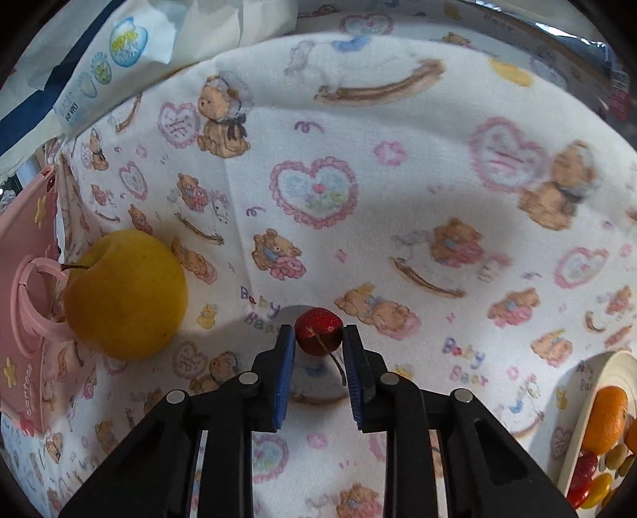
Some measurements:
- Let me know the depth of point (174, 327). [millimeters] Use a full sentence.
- In this image, the depth of point (174, 327) is roughly 134 mm.
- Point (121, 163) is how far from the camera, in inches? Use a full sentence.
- The distance from the camera to point (121, 163) is 4.4 in.
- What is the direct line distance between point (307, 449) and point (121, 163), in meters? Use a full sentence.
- The straight-line distance between point (307, 449) and point (121, 163) is 0.208 m.
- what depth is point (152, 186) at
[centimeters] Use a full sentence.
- Point (152, 186) sits 12.1 cm from the camera.
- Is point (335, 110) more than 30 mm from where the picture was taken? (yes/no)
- Yes.
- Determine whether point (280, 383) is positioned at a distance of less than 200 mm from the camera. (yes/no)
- Yes.
